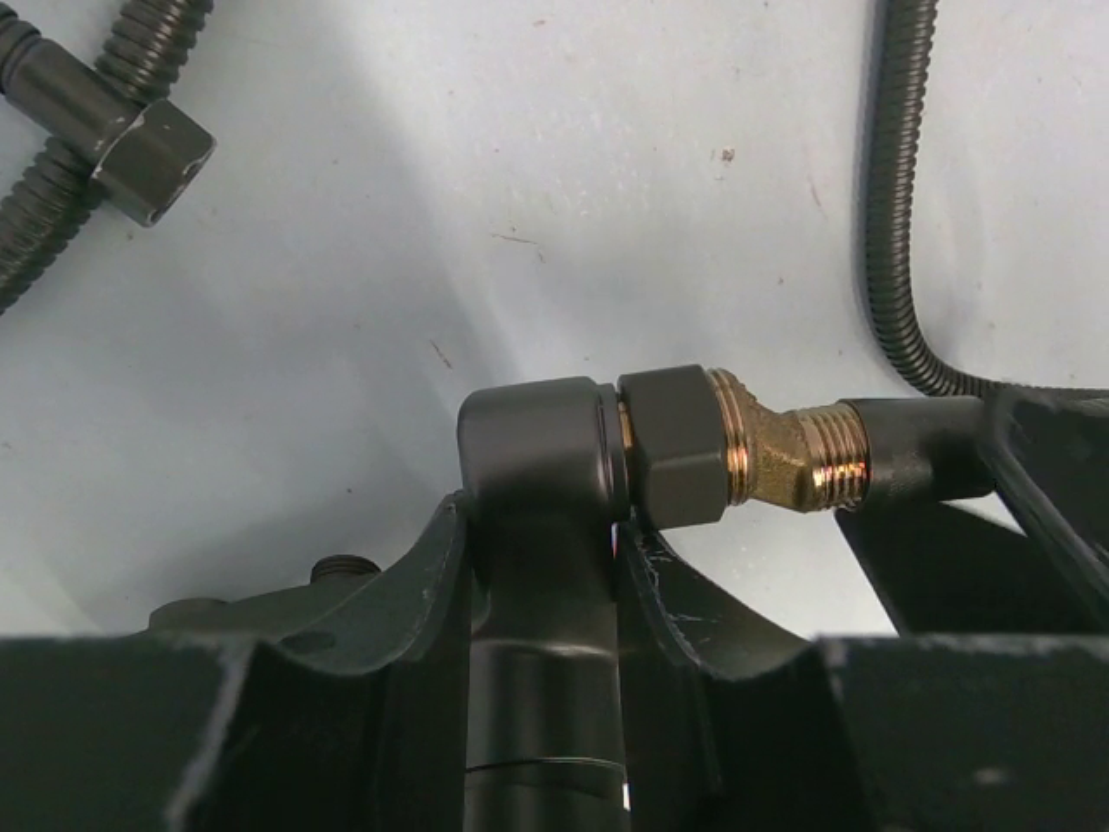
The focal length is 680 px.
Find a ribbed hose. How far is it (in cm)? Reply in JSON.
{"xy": [47, 207], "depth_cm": 14.0}
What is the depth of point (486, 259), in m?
0.190
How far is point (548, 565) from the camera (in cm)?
12.2
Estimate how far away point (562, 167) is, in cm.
18.8
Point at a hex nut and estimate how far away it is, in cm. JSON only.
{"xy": [680, 446], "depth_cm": 11.4}
